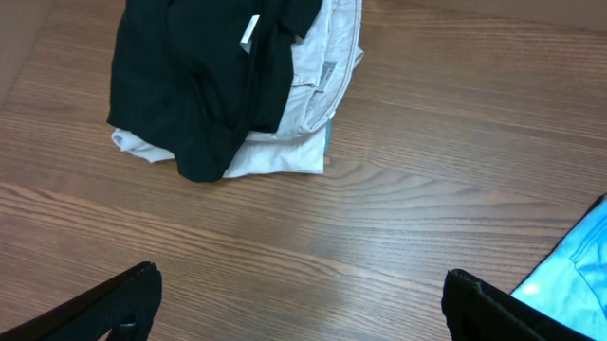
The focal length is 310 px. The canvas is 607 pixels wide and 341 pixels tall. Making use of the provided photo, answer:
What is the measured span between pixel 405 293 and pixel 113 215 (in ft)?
1.210

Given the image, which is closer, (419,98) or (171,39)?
(171,39)

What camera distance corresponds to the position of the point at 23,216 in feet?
1.289

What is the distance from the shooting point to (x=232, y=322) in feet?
1.148

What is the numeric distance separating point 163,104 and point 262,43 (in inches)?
4.62

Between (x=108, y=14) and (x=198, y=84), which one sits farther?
(x=108, y=14)

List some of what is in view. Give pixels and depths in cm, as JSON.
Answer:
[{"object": "blue shirt", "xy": [579, 276], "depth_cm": 34.5}, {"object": "black garment", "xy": [200, 86], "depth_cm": 28.7}]

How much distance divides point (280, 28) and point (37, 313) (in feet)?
1.409

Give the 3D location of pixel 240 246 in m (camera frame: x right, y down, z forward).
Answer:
(-0.077, 0.090, 0.371)

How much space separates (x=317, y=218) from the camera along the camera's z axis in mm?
375

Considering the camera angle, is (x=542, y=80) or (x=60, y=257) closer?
(x=60, y=257)

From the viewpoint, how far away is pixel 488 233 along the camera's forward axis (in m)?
0.361

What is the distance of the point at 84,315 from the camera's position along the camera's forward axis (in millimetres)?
64

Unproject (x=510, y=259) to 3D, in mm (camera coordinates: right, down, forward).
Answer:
(238, 101, 353)

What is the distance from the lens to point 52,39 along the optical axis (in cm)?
46.0

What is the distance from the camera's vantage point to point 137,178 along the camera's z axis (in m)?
0.398

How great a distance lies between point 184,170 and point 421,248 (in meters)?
0.279

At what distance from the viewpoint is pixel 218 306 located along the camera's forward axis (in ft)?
1.164
